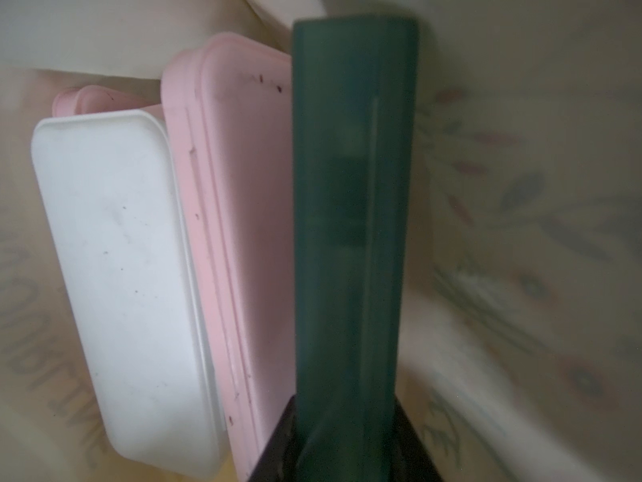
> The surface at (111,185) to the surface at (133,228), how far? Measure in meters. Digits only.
0.018
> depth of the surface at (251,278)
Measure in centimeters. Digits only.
9.7
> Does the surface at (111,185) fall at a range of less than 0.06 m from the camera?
No
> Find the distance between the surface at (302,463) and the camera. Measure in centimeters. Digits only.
7.3
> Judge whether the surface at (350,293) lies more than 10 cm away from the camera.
No
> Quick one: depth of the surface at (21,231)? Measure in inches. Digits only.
5.7
